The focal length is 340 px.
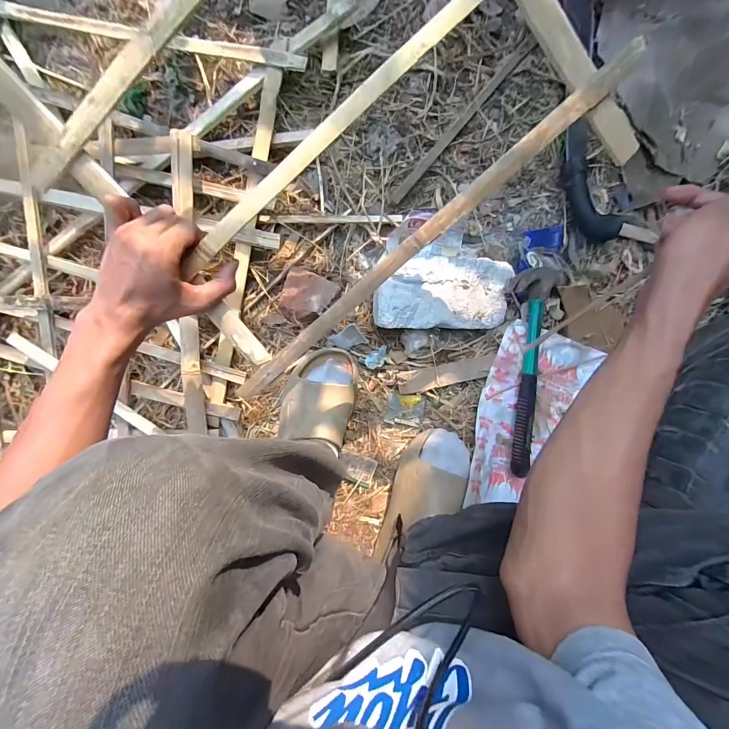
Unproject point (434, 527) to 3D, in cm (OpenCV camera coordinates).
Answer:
(9.6, 22.3, 46.8)

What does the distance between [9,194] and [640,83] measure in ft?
3.21

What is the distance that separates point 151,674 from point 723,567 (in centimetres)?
33.3

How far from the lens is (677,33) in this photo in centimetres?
52.8

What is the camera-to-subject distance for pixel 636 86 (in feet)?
1.76

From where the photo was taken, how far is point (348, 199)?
53.8cm

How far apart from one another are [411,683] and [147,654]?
0.26m

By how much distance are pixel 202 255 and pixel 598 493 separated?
40.9 cm

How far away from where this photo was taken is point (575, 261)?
1.848 ft

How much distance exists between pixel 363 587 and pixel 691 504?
38.8cm

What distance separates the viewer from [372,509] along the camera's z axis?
22.52 inches

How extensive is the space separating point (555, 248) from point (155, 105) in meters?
0.66

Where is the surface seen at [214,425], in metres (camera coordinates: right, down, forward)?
(-0.236, 0.096, 0.539)

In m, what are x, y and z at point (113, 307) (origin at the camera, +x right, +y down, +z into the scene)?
(-0.234, -0.053, 0.319)

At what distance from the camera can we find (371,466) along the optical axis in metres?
0.57

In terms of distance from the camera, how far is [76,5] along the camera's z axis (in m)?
0.51

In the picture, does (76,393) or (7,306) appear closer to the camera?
(76,393)

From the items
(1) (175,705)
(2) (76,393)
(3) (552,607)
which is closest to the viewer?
(1) (175,705)

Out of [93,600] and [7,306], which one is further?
[7,306]

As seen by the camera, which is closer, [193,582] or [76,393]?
[193,582]

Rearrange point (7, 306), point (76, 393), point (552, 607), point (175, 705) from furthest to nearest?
point (7, 306) > point (76, 393) > point (552, 607) > point (175, 705)

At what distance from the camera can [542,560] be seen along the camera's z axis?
27.1 cm

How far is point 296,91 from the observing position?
519 mm
